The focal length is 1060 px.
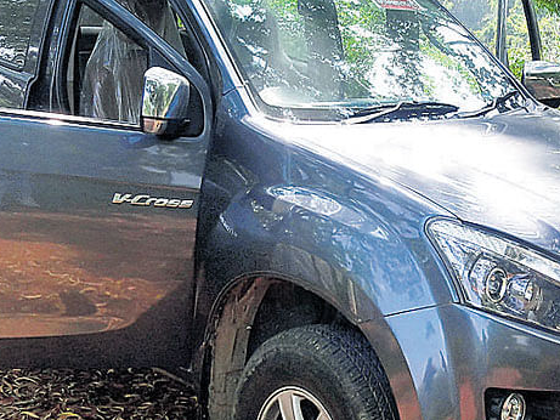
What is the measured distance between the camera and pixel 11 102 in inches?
170

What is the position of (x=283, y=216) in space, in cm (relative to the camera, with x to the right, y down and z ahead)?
(1, 2, 333)

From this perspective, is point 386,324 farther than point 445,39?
No

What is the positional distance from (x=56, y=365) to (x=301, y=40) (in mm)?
1518

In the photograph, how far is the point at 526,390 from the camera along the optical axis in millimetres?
2864

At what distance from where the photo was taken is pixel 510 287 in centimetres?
292

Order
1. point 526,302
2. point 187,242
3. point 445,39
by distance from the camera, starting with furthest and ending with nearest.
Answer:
point 445,39, point 187,242, point 526,302

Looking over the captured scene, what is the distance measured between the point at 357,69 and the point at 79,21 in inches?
43.8

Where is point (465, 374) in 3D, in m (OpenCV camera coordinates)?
(0.50, 0.44, 2.86)

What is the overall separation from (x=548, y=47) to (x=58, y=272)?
120 feet

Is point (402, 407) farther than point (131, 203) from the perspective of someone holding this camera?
No

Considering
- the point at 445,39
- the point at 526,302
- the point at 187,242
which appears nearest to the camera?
the point at 526,302

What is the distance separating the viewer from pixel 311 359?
3.15m

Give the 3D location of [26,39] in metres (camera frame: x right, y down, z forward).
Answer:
(-1.06, -0.71, 4.46)

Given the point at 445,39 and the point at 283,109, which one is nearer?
the point at 283,109

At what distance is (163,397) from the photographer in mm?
4778

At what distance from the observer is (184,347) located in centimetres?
378

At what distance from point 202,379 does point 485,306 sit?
1201 mm

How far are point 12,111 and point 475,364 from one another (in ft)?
6.47

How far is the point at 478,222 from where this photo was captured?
9.81 ft

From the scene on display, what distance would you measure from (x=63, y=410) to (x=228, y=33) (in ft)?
6.14

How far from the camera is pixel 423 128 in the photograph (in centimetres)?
371

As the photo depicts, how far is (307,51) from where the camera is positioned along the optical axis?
4.02m
